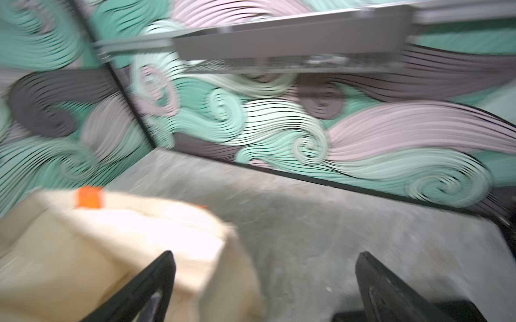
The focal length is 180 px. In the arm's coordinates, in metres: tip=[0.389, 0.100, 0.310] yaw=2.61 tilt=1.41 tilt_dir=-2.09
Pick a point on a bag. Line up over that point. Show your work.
Bag: pixel (111, 237)
Spot straight below the gripper: below the image
Offset right in the image ≈ -0.223 m
Offset up in the image ≈ 0.096 m
Image right, in the arm's axes = (cos(yaw), sin(yaw)) = (cos(2.61), sin(2.61)) = (-0.862, 0.507)
Image up, in the arm's axes = (-sin(yaw), cos(yaw)) = (-0.507, -0.862)
Move = offset right · image right + offset up · image up = -0.223 · (-0.862, 0.507) + 0.096 · (-0.507, -0.862) = (0.144, -0.196) m
Goal = tip + move = (0.389, 0.100) + (0.144, -0.196) = (0.533, -0.096) m
Distance to move = √(0.144² + (-0.196)²) = 0.243 m
Lined up before moving (within 0.02 m)? 0.243 ≥ 0.02, so no
